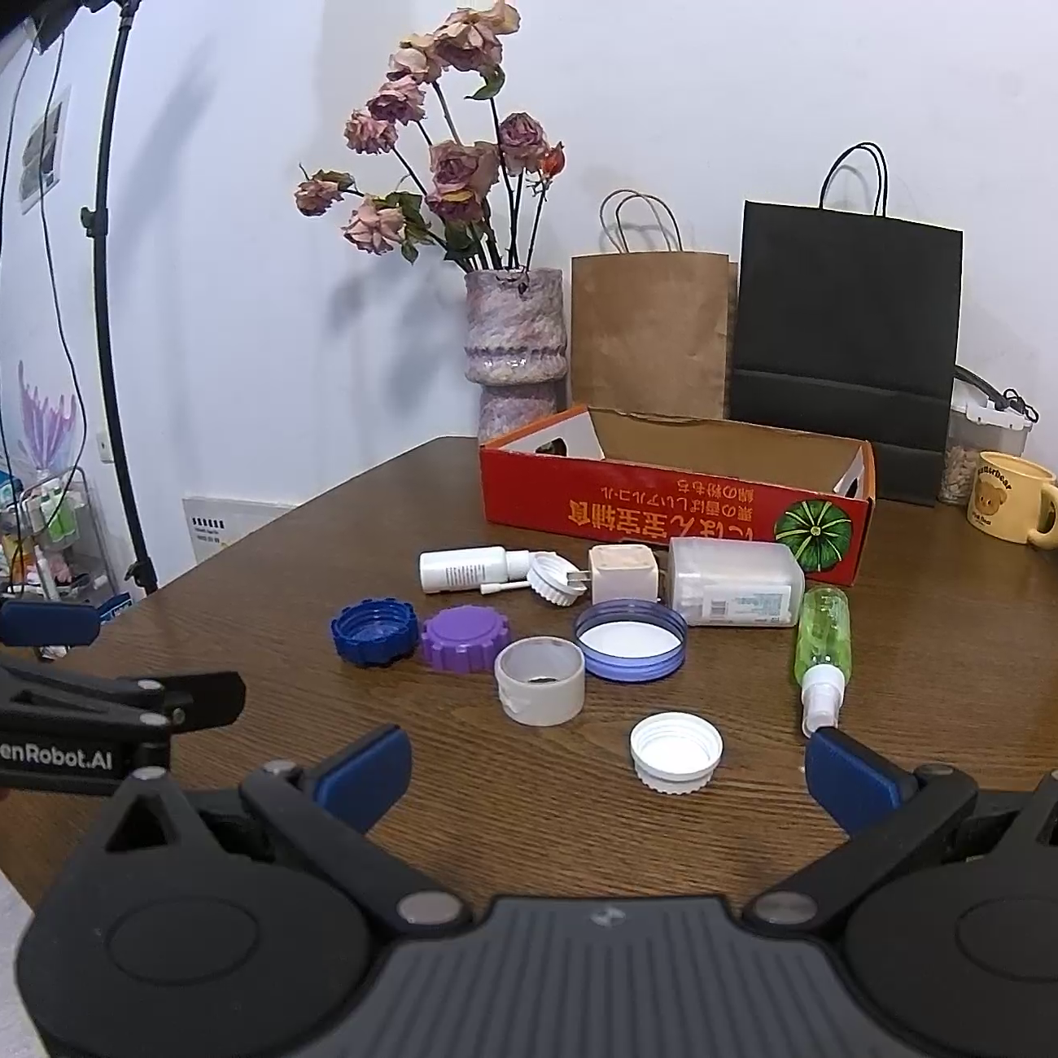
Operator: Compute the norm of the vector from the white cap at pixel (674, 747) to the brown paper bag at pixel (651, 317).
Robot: They're about 58.9 centimeters apart.
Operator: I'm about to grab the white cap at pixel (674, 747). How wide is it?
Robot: I'd estimate 4.0 centimeters.
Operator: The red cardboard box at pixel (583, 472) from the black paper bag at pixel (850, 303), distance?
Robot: About 37.3 centimeters.
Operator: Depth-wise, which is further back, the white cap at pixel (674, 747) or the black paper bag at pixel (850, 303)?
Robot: The more distant is the black paper bag.
